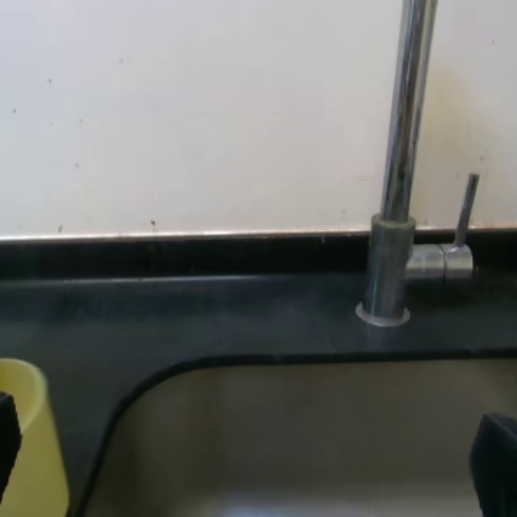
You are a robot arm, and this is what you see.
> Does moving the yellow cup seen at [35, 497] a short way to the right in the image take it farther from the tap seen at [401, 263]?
no
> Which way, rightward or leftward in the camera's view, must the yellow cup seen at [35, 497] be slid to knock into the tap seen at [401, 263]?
rightward
